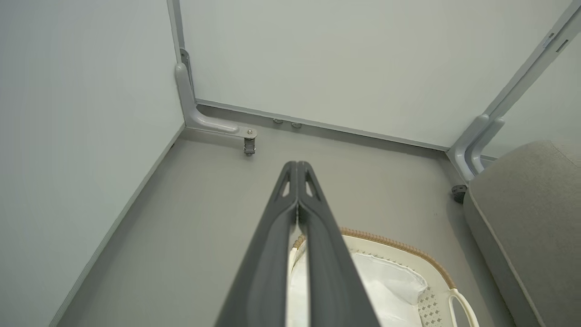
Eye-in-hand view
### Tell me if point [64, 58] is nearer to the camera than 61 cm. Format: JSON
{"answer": true}

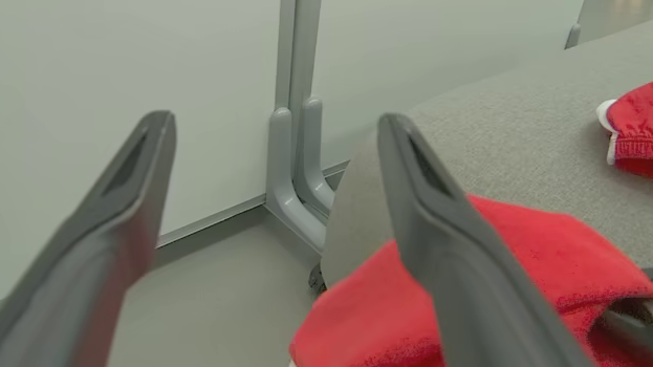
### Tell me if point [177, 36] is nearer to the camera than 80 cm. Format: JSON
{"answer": true}

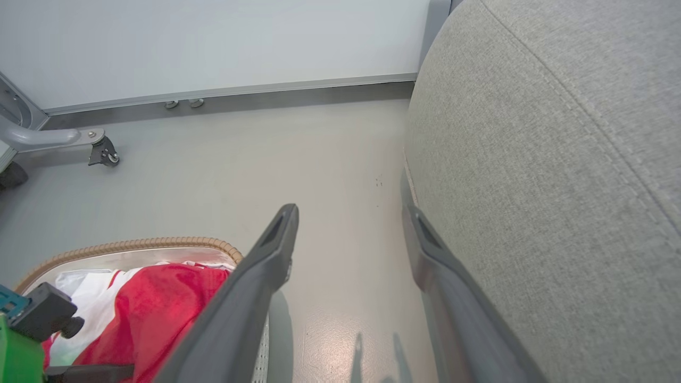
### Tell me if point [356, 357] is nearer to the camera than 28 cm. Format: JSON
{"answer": false}

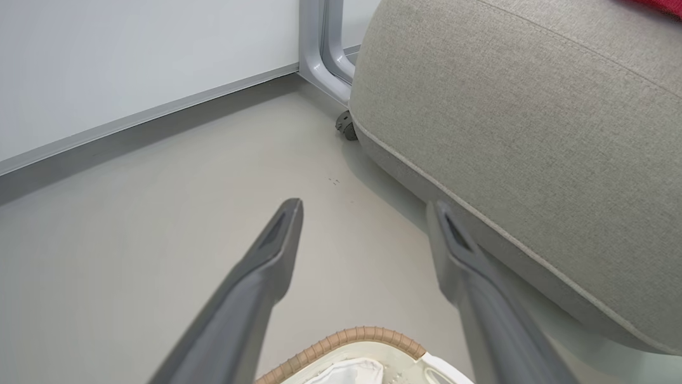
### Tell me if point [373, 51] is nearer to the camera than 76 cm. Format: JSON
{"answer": true}

